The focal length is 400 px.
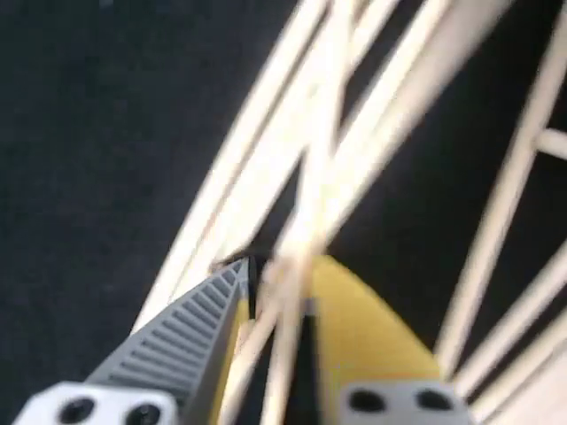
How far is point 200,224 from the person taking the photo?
0.114m

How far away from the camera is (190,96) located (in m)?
0.106

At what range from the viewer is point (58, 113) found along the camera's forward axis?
4.21 inches

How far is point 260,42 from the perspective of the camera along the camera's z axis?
0.103 metres

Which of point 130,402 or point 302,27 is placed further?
point 302,27

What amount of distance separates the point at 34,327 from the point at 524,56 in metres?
0.157

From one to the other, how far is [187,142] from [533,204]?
96 millimetres

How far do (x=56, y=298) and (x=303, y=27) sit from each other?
0.104 metres

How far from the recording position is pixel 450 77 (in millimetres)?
105

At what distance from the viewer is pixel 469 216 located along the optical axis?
0.113 meters

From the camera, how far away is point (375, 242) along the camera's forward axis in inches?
4.50

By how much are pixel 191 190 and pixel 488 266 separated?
87 mm

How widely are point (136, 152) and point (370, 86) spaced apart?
6.5cm

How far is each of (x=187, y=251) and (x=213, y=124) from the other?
0.121 feet

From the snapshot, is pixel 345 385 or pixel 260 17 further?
pixel 260 17

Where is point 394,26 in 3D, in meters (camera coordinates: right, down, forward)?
(0.031, -0.046, 0.103)

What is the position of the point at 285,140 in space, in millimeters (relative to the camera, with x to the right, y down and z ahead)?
(3, -18, 110)

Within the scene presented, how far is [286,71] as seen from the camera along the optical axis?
105 mm

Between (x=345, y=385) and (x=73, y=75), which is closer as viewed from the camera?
(x=345, y=385)

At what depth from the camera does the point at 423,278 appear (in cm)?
11.7

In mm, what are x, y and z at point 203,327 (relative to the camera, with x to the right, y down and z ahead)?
(-17, 30, 100)
